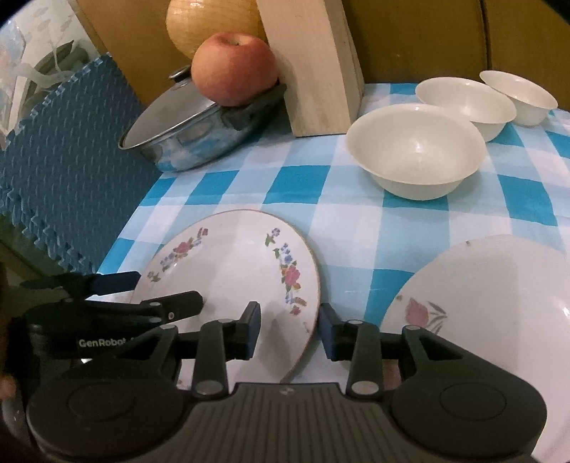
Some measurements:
**depth from camera for the spot at pixel <285, 158>
Report lengths in millimetres. Digits only.**
283

**So which is further, the spot at pixel <403, 140> or the spot at pixel <208, 164>?**
spot at pixel <208, 164>

**Depth to the spot at pixel <259, 206>, please. Report lengths in millimetres. Digits only.**
249

**How much farther into the scene does the spot at pixel <468, 78> lie than the spot at pixel <232, 372>, in millimetres? Digits only.**
126

**How far from the camera would you say the spot at pixel <180, 123> is, in millimetres? Digits only.**
249

**Could you tell me how far apart the spot at pixel <259, 206> and the spot at pixel <232, 372> really are, in millimetres? Digits only.**
155

